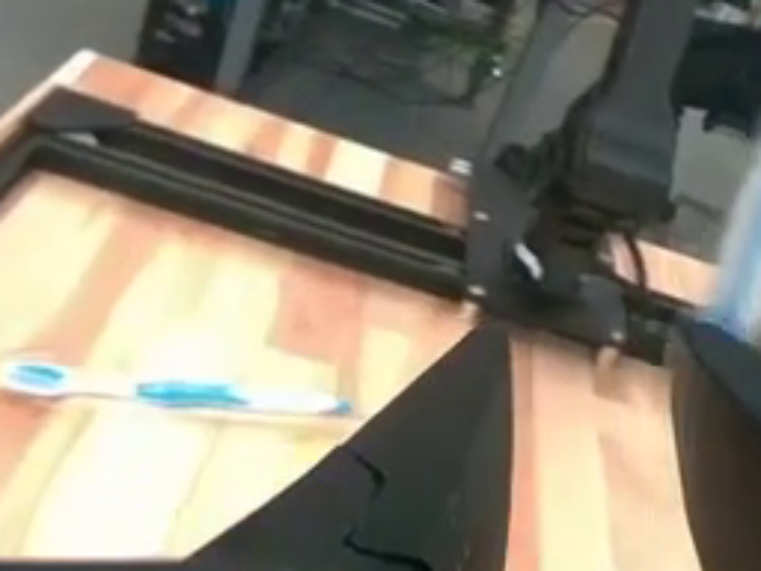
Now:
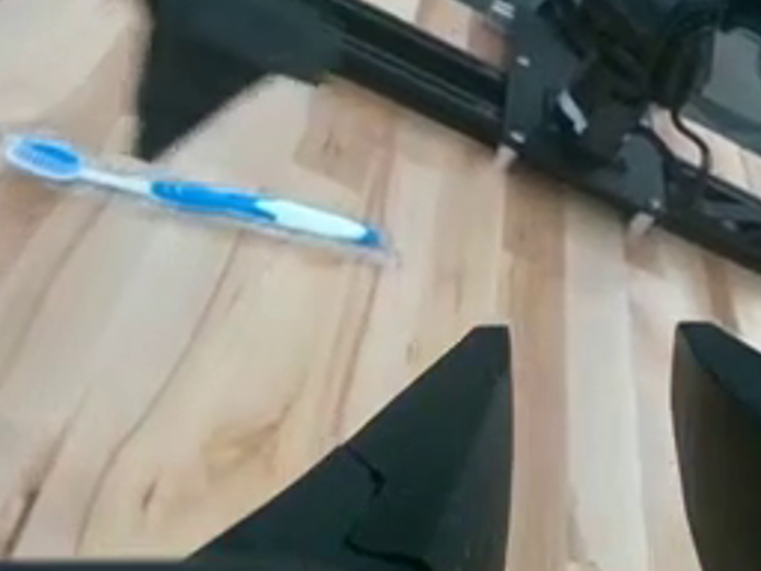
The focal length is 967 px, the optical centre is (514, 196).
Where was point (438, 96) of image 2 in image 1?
[402, 262]
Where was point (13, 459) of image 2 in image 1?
out of view
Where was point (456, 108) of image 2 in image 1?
[420, 271]
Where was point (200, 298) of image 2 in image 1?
[183, 490]
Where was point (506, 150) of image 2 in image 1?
[469, 304]
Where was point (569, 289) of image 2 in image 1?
[539, 429]
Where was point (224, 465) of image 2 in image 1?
out of view
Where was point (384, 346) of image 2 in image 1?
hidden
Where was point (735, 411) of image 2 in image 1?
on the gripper
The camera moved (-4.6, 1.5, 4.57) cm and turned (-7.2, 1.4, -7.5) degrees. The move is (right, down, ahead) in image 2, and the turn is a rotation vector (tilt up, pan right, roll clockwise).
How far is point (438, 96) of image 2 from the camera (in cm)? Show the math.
Match in image 1: (402, 262)
Lens distortion: small
Without the rotation = (402, 262) rotated by (7.2, -1.4, 7.5) degrees = (378, 124)
Parallax in x = 378 - 438 = -60 px
Pixels from centre = 378 - 514 = -136 px
Depth = (focal length · move right - pixels from centre · move ahead) / parallax = (967 · (-4.6) - (-136) · 4.57) / (-60) = (-4448.2 - (-621.52)) / (-60) = -3826.68 / (-60) = 63.8 cm
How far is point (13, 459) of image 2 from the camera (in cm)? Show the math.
Match in image 1: out of view, so can't triangulate
Depth ≈ 33.5 cm
